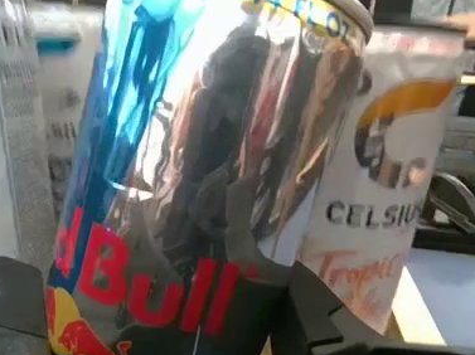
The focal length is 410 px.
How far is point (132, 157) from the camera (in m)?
0.074
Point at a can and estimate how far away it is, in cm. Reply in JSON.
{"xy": [229, 59], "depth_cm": 7.1}
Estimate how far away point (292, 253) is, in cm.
8.8
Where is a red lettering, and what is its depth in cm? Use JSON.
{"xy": [108, 296], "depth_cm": 7.7}
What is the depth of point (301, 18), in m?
0.072
